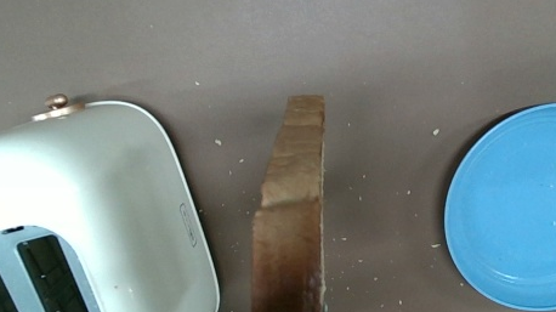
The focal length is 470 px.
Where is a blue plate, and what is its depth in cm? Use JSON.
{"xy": [552, 205], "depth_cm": 44.1}
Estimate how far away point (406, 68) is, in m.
0.41
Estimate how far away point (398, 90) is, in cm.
41.9
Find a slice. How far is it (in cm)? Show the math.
Location: (288, 239)
Edges: (253, 227), (322, 227)
Apparent size = 322 − 253 = 69 px
Real size ≈ 1.9 cm
Depth = focal length × real size ÷ apparent size = 470 × 1.9 ÷ 69 = 12.9 cm
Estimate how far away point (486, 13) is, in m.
0.41
